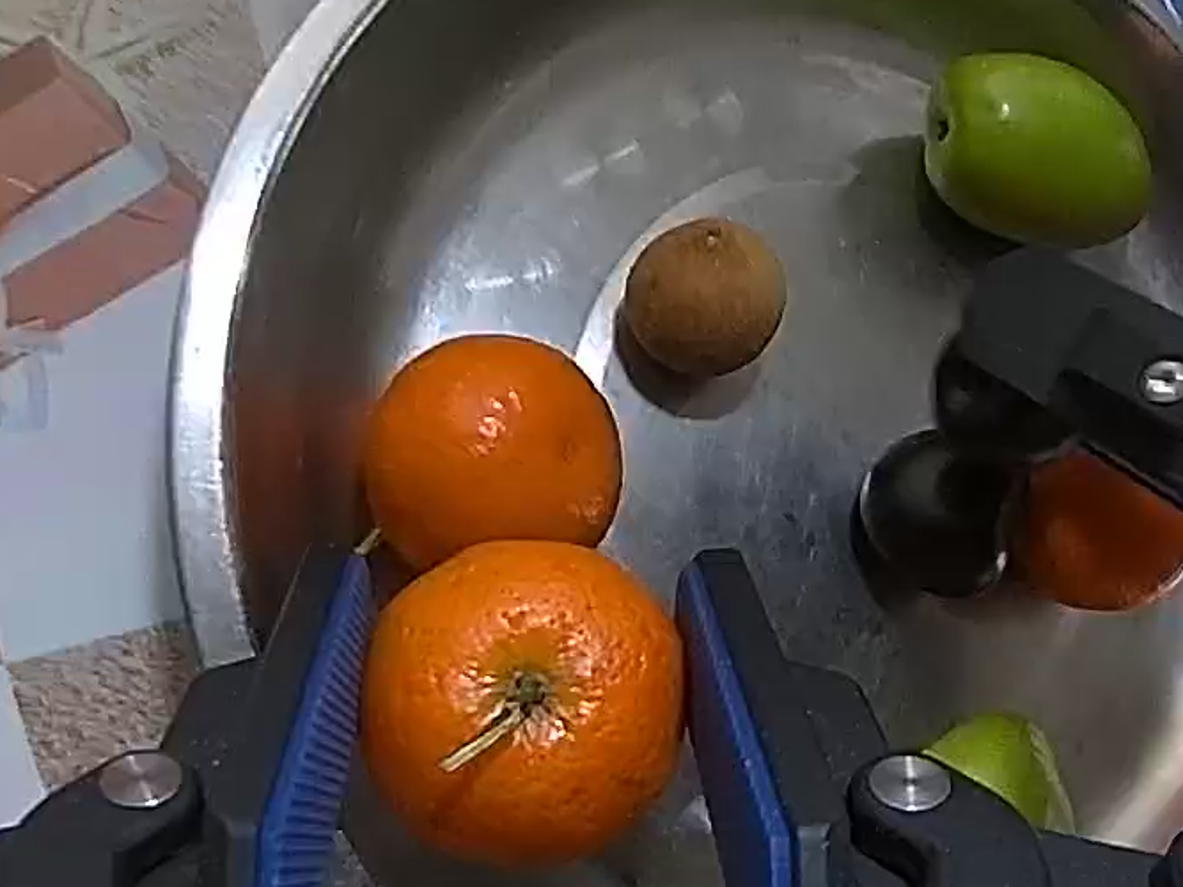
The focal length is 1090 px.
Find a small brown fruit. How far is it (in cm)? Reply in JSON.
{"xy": [703, 298], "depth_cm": 16.3}
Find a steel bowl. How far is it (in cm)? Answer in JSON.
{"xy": [653, 18], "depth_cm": 19.6}
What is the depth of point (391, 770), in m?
0.105
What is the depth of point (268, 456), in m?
0.138
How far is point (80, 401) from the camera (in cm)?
15.6
